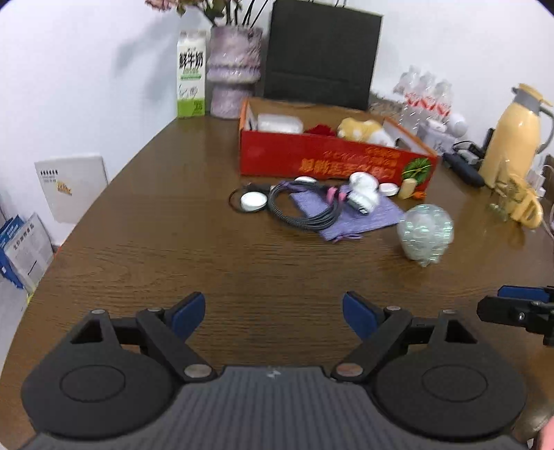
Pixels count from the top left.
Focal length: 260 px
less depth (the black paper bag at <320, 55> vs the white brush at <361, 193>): the white brush
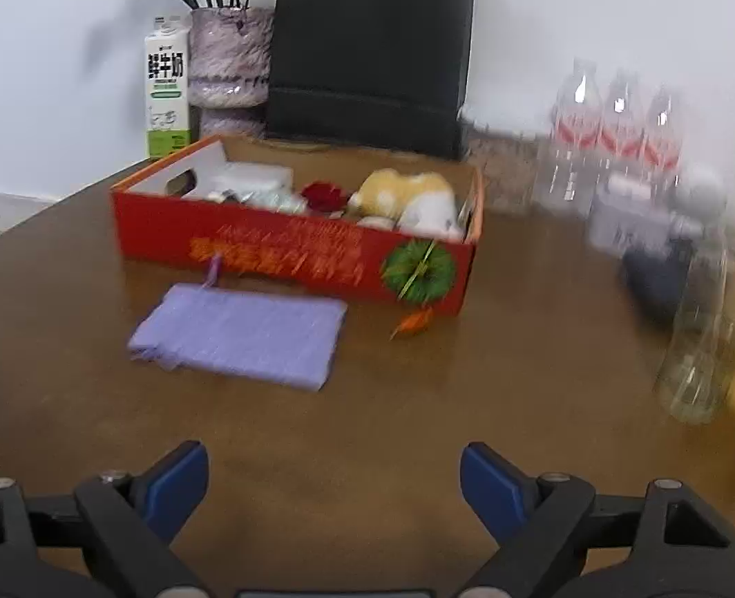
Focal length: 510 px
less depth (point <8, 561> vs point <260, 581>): point <8, 561>
